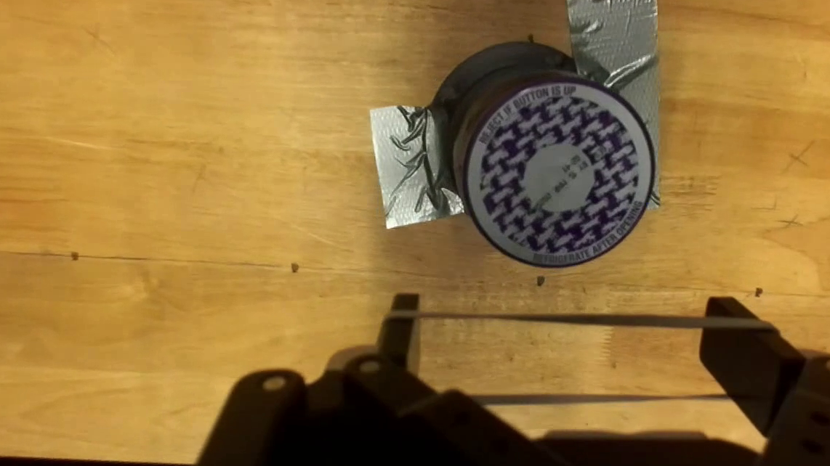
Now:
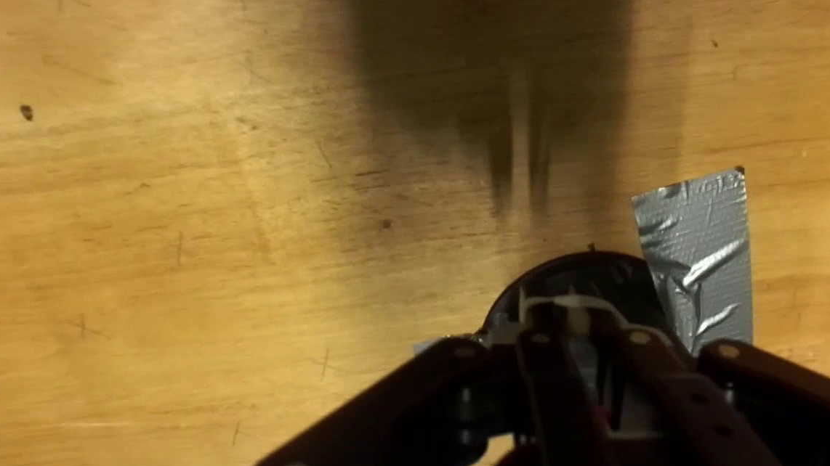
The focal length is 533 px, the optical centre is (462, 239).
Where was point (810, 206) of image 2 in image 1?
[708, 32]
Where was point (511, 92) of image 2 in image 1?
out of view
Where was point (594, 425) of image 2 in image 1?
on the gripper
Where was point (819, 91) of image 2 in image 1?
out of view
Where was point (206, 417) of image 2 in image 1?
[176, 156]
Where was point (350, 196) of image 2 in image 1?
out of view
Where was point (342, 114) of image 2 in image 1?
out of view
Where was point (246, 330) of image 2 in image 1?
[232, 67]
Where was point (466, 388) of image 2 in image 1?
on the gripper
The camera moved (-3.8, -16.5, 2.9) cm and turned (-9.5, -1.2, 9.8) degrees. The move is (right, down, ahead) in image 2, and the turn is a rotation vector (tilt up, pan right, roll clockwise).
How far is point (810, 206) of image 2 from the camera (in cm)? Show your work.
In image 1: (708, 32)
Lens distortion: small
With the camera's turn undone = (708, 32) rotated by (9.5, 1.2, -9.8) degrees = (694, -126)
Shift in y = -126 - 206 = -332 px
Pixels from centre = -126 - 239 = -365 px
Depth = (focal length * move down - pixels from centre * move ahead) / shift = (533 * (-16.5) - (-365) * 2.9) / (-332) = (-8794.5 - (-1058.5)) / (-332) = -7736 / (-332) = 23.3 cm
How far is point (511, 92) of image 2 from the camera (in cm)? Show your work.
In image 1: out of view, so can't triangulate
Depth by eye ≈ 20.6 cm
